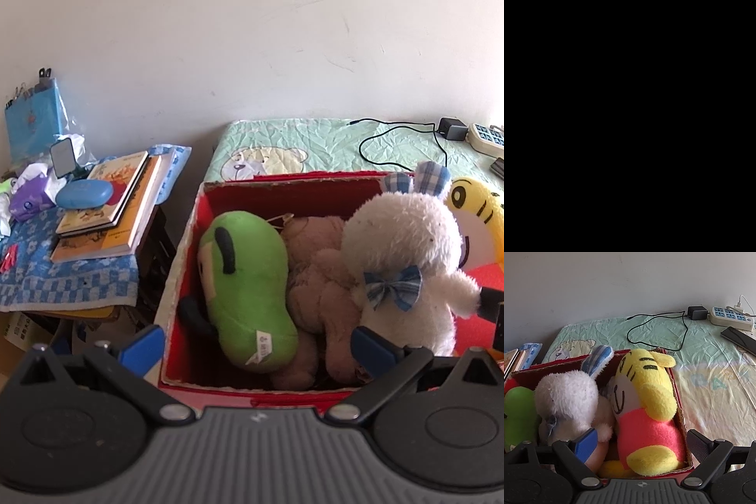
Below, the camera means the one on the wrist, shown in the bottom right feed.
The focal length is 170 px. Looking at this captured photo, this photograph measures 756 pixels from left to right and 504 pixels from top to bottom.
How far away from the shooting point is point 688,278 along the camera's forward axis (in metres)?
0.525

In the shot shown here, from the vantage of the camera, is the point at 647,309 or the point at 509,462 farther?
the point at 647,309

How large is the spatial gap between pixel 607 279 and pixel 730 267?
44.4 centimetres

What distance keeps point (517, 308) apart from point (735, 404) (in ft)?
2.703

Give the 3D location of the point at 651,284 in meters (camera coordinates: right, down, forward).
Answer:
(0.069, -0.329, 0.549)

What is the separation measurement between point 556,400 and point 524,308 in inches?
25.53

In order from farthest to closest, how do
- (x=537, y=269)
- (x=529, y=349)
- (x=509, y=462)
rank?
(x=529, y=349) > (x=537, y=269) > (x=509, y=462)

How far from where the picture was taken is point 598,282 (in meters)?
0.544

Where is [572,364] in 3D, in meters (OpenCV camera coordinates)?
(-0.095, -0.023, 0.280)

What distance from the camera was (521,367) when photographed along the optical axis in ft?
1.730

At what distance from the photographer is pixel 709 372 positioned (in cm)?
39.3

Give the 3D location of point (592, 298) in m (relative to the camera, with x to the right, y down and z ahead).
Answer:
(-0.140, -0.291, 0.587)

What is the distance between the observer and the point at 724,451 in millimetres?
73

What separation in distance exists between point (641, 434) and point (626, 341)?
1.257ft

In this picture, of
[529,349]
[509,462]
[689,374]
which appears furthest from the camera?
[529,349]

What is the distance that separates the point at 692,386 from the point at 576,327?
1.571 ft

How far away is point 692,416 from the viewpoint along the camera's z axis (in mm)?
321

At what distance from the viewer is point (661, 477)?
0.471ft

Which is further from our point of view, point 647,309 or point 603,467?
point 647,309

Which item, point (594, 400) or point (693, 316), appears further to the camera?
point (693, 316)

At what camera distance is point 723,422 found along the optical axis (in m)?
0.299

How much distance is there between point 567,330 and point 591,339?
15.1cm

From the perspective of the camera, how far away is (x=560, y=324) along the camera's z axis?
2.157 feet
